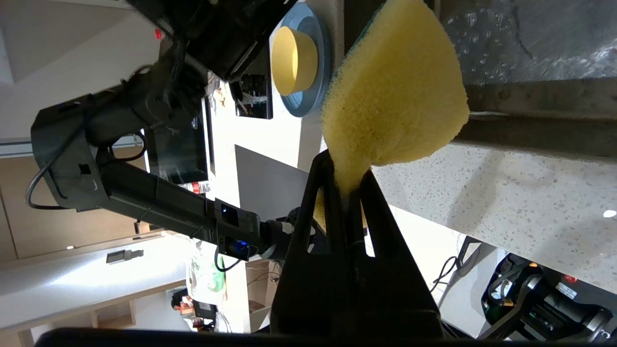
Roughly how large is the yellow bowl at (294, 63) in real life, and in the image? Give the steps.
Actual size ≈ 10.5 cm
Endpoints: (294, 30), (294, 92)
Size in the image = 92 - 30 = 62 px
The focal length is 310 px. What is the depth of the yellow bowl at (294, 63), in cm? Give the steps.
Depth = focal length × actual size / size in the image = 310 × 10.5 / 62 = 52.5 cm
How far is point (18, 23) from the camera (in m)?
1.32
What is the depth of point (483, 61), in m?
0.50
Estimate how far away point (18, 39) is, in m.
1.34
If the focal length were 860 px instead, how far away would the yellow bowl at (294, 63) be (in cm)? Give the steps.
Depth = focal length × actual size / size in the image = 860 × 10.5 / 62 = 145.6 cm
